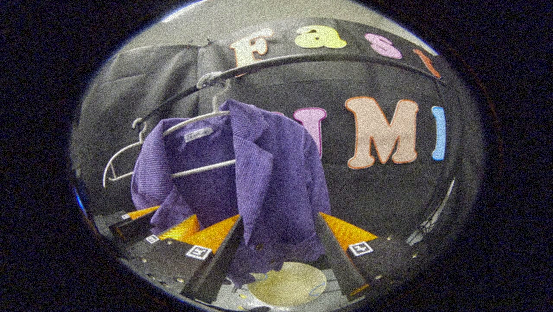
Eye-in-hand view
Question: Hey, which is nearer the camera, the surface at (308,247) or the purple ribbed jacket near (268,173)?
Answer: the purple ribbed jacket near (268,173)

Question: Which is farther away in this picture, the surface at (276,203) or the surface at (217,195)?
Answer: the surface at (276,203)

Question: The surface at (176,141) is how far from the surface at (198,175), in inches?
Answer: 3.3 in

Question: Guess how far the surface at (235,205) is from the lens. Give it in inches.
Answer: 10.6 in

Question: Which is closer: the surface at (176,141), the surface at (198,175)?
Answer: the surface at (176,141)

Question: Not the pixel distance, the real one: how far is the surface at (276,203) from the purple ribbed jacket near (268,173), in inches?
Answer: 4.4 in

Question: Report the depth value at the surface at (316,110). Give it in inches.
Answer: 18.6 in

